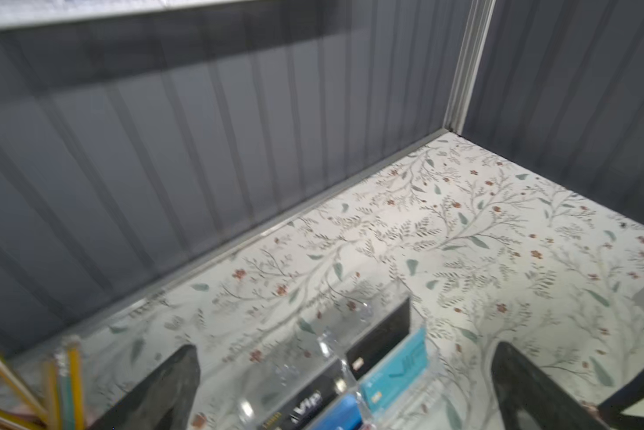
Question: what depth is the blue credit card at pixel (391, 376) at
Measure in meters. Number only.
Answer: 0.302

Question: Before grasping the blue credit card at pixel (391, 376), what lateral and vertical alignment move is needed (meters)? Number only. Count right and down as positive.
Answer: (0.052, 0.206)

